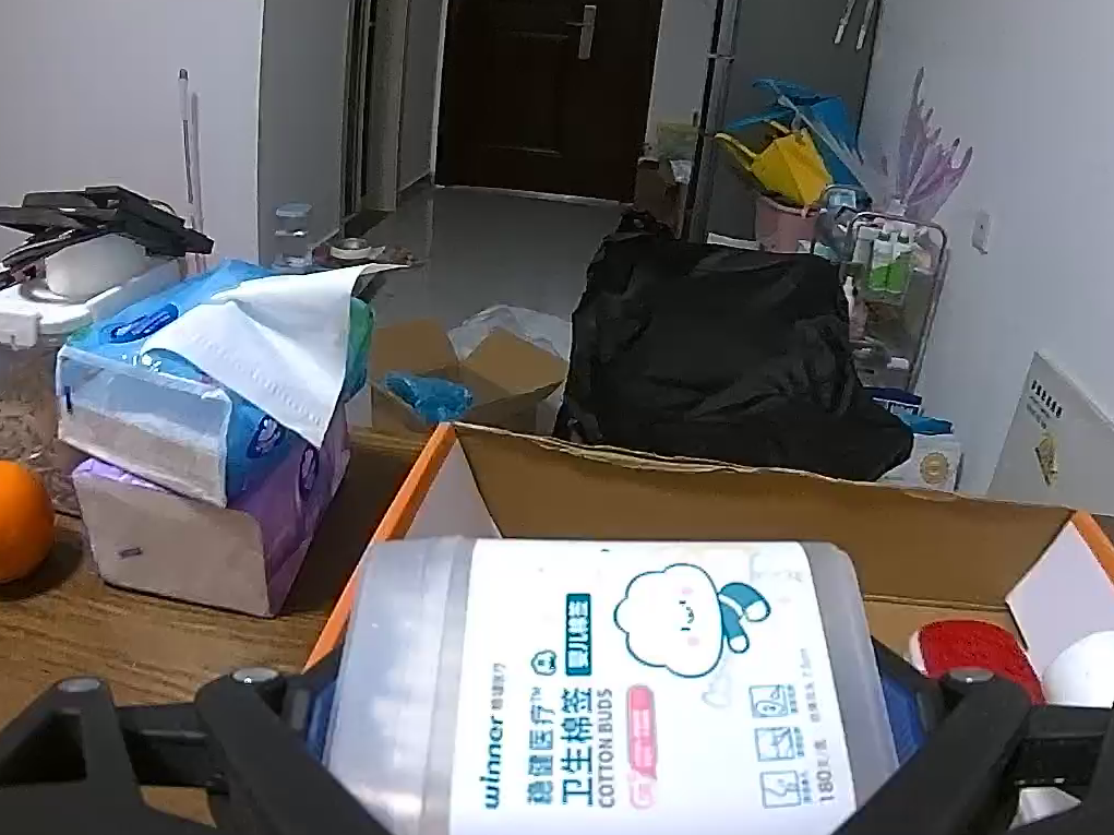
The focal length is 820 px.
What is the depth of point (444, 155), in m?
4.458
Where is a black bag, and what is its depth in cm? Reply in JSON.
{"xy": [708, 350], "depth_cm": 145.1}
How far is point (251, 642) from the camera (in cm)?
32.8
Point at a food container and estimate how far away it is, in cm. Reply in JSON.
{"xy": [9, 361], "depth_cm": 33.4}
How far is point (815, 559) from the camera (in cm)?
11.9
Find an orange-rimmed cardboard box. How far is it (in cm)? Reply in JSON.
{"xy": [763, 497], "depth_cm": 38.7}
